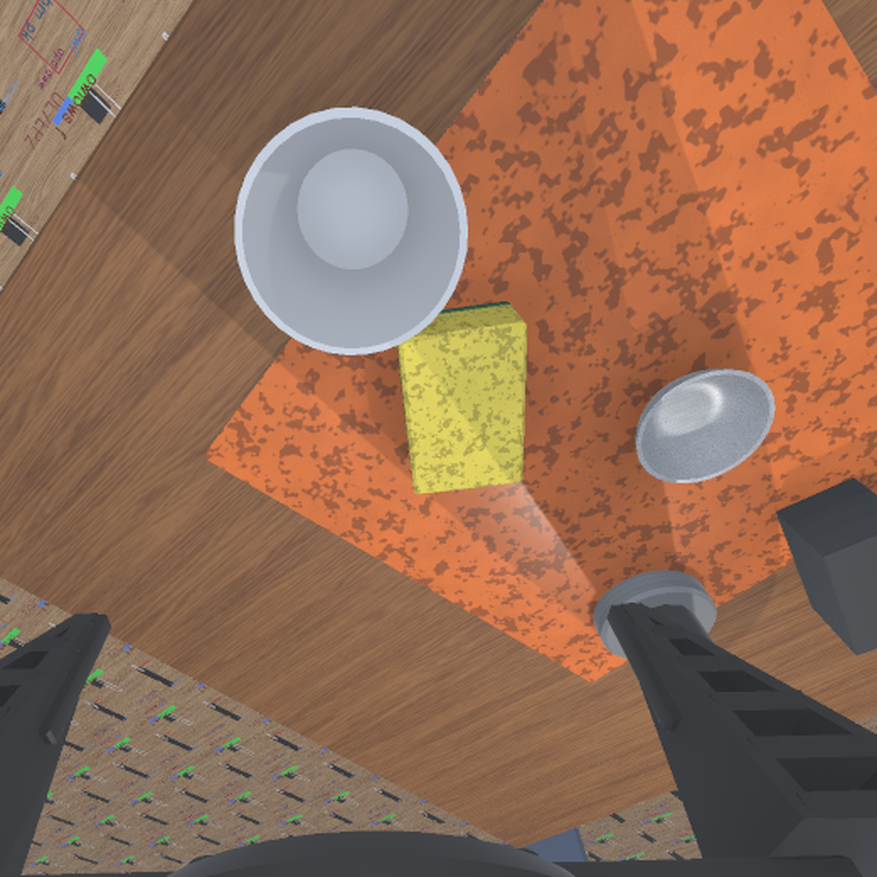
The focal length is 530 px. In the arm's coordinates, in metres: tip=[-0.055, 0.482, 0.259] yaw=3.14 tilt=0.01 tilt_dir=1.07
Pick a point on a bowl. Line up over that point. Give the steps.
Bowl: pixel (704, 425)
Spot straight below the gripper: (357, 297)
Offset right in the image ~ 0.223 m
Offset up in the image ~ -0.084 m
Image right, in the arm's axes = (cos(yaw), sin(yaw)) = (cos(3.14), sin(3.14)) = (-1.000, 0.002)
Image up, in the arm's axes = (-sin(yaw), cos(yaw)) = (-0.002, -1.000)
Move = offset right * image right + offset up * image up = 0.223 * (-1.000, 0.002) + (-0.084) * (-0.002, -1.000) = (-0.223, 0.084) m
New position = tip + move = (-0.055, 0.482) + (-0.223, 0.084) = (-0.278, 0.566) m
Length of the move = sqrt((-0.223)**2 + 0.084**2) = 0.238 m
Lined up to begin with (within 0.02 m)? 0.238 >= 0.02, so no
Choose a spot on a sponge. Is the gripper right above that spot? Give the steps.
Sponge: pixel (465, 398)
Spot straight below the gripper: (357, 297)
Offset right in the image ~ 0.059 m
Offset up in the image ~ -0.045 m
Image right, in the arm's axes = (cos(yaw), sin(yaw)) = (cos(3.14), sin(3.14)) = (-1.000, 0.002)
Image up, in the arm's axes = (-sin(yaw), cos(yaw)) = (-0.002, -1.000)
Move = offset right * image right + offset up * image up = 0.059 * (-1.000, 0.002) + (-0.045) * (-0.002, -1.000) = (-0.059, 0.045) m
New position = tip + move = (-0.055, 0.482) + (-0.059, 0.045) = (-0.114, 0.527) m
Length of the move = sqrt((-0.059)**2 + 0.045**2) = 0.074 m
Lined up (within 0.02 m)? 0.074 >= 0.02, so no
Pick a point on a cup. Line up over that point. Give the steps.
Cup: pixel (350, 231)
Spot straight below the gripper: (357, 297)
Offset right in the image ~ -0.003 m
Offset up in the image ~ 0.035 m
Image right, in the arm's axes = (cos(yaw), sin(yaw)) = (cos(3.14), sin(3.14)) = (-1.000, 0.002)
Image up, in the arm's axes = (-sin(yaw), cos(yaw)) = (-0.002, -1.000)
Move = offset right * image right + offset up * image up = -0.003 * (-1.000, 0.002) + 0.035 * (-0.002, -1.000) = (0.003, -0.035) m
New position = tip + move = (-0.055, 0.482) + (0.003, -0.035) = (-0.052, 0.447) m
Length of the move = sqrt(0.003**2 + (-0.035)**2) = 0.035 m
Lined up to begin with (within 0.02 m)? 0.035 >= 0.02, so no
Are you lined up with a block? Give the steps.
Block: pixel (859, 566)
Spot straight below the gripper: (357, 297)
Offset right in the image ~ 0.330 m
Offset up in the image ~ -0.166 m
Image right, in the arm's axes = (cos(yaw), sin(yaw)) = (cos(3.14), sin(3.14)) = (-1.000, 0.002)
Image up, in the arm's axes = (-sin(yaw), cos(yaw)) = (-0.002, -1.000)
Move = offset right * image right + offset up * image up = 0.330 * (-1.000, 0.002) + (-0.166) * (-0.002, -1.000) = (-0.330, 0.167) m
New position = tip + move = (-0.055, 0.482) + (-0.330, 0.167) = (-0.385, 0.649) m
Length of the move = sqrt((-0.330)**2 + 0.167**2) = 0.370 m
Lined up (within 0.02 m)? 0.370 >= 0.02, so no
